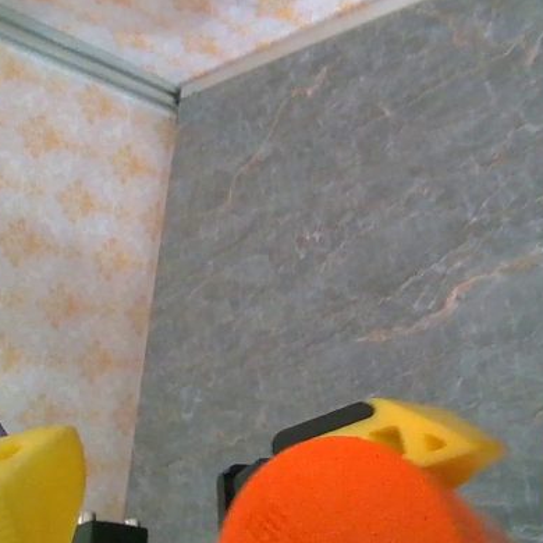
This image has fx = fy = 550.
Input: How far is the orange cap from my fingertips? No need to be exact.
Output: 18 millimetres
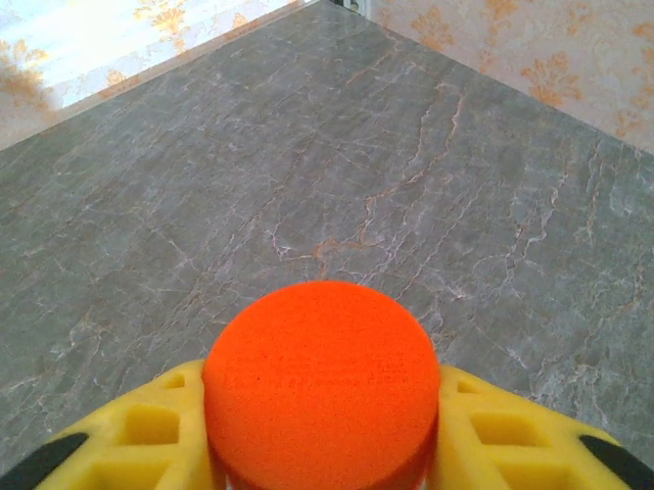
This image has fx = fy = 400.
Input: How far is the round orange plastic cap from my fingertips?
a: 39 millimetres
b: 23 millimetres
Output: b
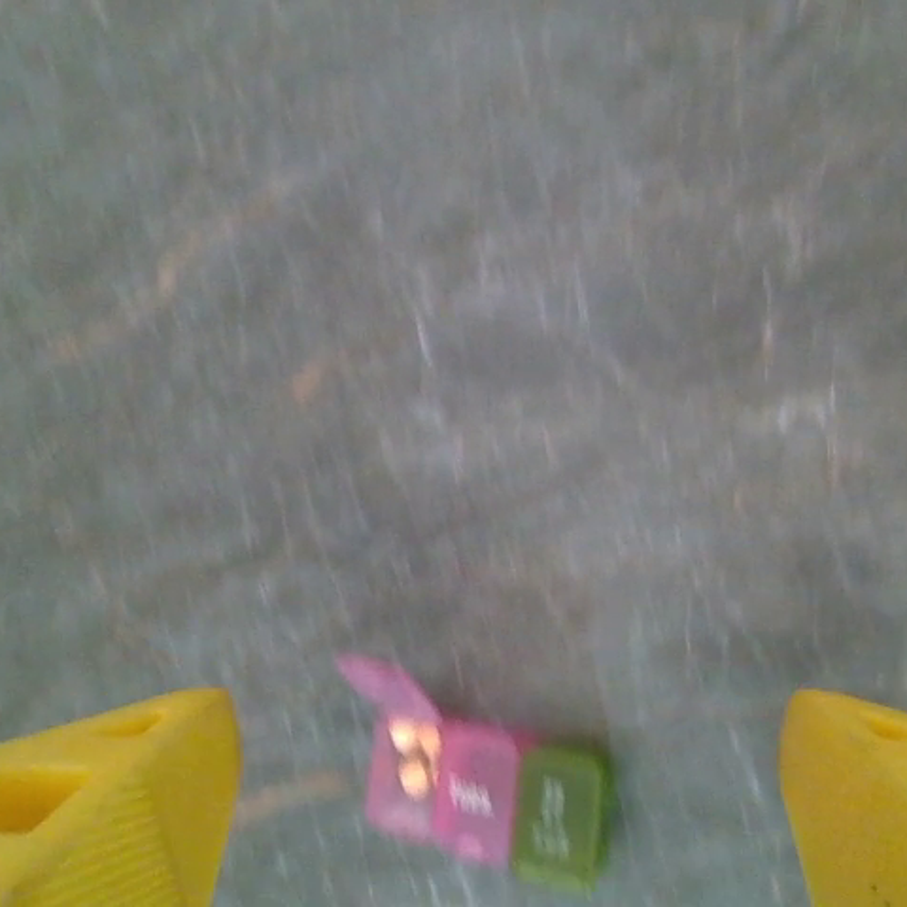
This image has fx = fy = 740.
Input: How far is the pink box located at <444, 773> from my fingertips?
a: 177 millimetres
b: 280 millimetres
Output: a
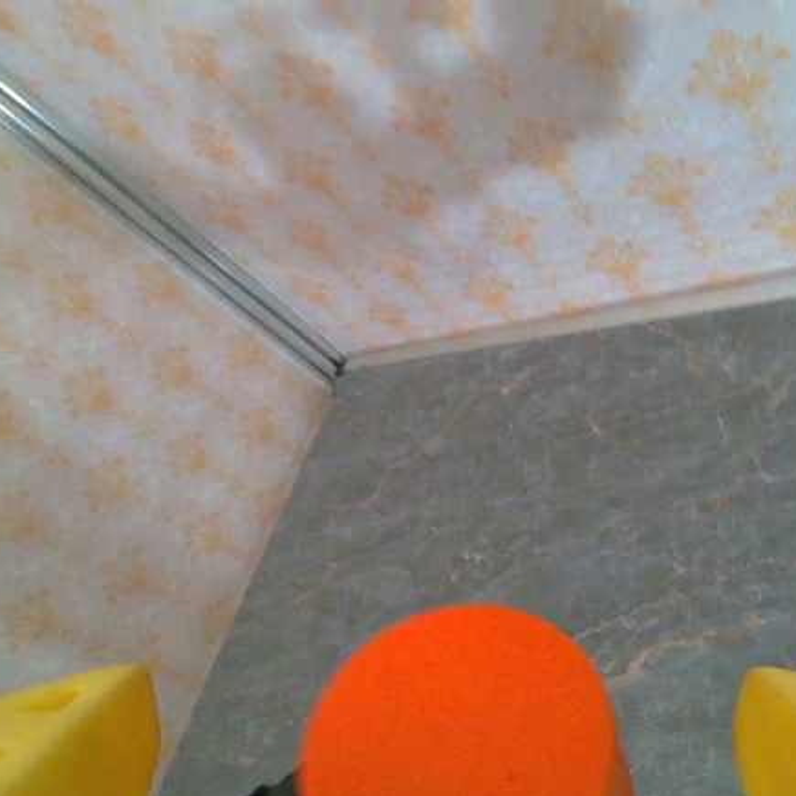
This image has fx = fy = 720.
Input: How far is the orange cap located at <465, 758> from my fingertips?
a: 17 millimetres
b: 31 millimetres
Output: a
